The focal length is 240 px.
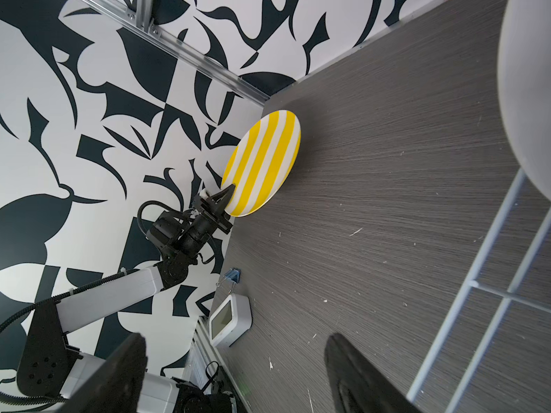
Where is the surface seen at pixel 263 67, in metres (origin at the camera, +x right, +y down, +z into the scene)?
(-0.041, -0.376, 0.690)

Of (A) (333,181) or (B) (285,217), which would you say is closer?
(A) (333,181)

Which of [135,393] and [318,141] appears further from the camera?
[318,141]

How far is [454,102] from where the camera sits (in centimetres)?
34.2

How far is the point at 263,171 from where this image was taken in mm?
539

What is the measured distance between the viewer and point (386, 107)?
0.423 meters

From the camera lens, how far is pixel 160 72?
2.125 ft

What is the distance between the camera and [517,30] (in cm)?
14.7

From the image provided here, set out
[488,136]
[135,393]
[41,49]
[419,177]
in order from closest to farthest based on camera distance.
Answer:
1. [135,393]
2. [488,136]
3. [419,177]
4. [41,49]

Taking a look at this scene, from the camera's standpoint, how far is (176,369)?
0.071m

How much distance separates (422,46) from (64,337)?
70.7 centimetres

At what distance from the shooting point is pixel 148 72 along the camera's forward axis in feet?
2.067

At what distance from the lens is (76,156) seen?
546 millimetres

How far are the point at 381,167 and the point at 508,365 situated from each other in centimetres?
24.8

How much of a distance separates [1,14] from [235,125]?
61.2cm

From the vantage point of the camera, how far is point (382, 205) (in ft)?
1.246

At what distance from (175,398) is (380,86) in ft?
1.623

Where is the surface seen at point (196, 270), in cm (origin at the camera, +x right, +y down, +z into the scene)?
(-26.8, 19.9, 75.2)

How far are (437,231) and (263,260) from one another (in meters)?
0.360

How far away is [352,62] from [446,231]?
367 millimetres

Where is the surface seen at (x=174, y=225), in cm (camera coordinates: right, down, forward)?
(-23.3, 4.0, 50.6)

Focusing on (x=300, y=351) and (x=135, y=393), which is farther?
(x=300, y=351)

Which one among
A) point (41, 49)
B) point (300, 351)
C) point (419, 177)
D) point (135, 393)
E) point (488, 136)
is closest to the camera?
point (135, 393)
